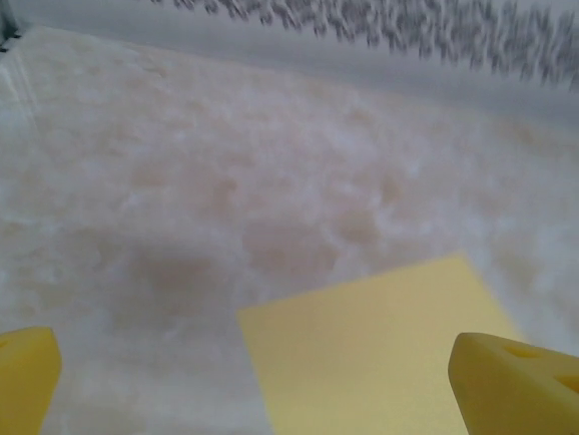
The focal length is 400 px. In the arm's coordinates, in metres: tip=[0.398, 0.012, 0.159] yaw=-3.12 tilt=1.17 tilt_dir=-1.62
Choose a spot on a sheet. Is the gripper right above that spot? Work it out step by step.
Sheet: pixel (380, 353)
Going straight down, the gripper lands: below the picture
Error right in the picture ≈ 0.108 m
Error up in the picture ≈ 0.059 m
Picture right, in the arm's axes = (cos(yaw), sin(yaw)) = (cos(-3.12), sin(-3.12)) = (-1.000, -0.022)
Picture up, in the arm's axes = (-sin(yaw), cos(yaw)) = (0.022, -1.000)
Move = error right * picture right + error up * picture up = 0.108 * (-1.000, -0.022) + 0.059 * (0.022, -1.000) = (-0.107, -0.061) m
Goal = tip + move = (0.398, 0.012) + (-0.107, -0.061) = (0.291, -0.049) m
Length of the move = sqrt((-0.107)^2 + (-0.061)^2) = 0.123 m
Lined up (within 0.02 m)? 0.123 >= 0.02, so no
